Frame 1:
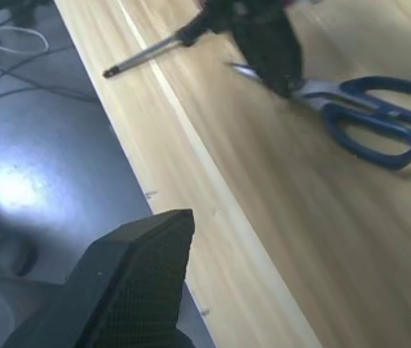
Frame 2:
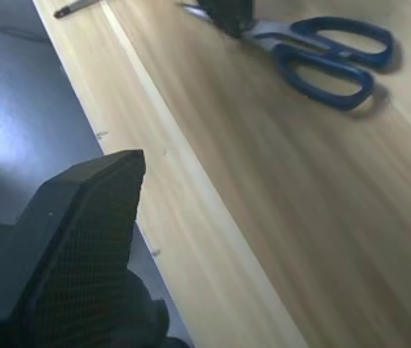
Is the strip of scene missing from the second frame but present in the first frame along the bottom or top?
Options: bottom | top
top
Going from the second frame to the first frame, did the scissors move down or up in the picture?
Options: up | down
down
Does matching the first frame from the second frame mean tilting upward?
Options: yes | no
yes
